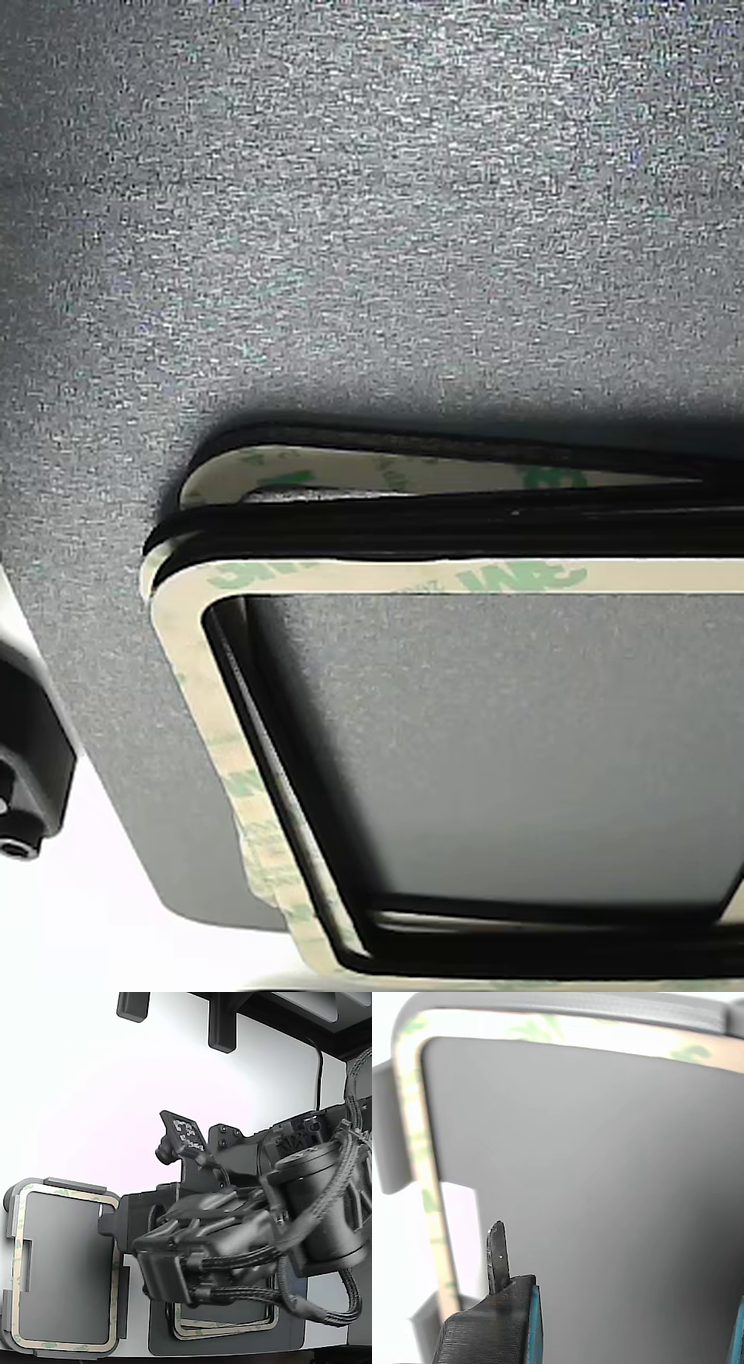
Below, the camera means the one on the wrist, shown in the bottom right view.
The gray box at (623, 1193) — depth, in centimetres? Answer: 19.5 cm
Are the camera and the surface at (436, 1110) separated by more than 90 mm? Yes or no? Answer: yes
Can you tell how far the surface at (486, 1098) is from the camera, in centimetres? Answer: 19.5 cm
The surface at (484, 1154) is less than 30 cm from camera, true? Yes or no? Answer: yes
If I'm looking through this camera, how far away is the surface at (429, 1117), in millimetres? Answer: 209 mm
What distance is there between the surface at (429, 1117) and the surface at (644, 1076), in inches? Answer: 3.5 in
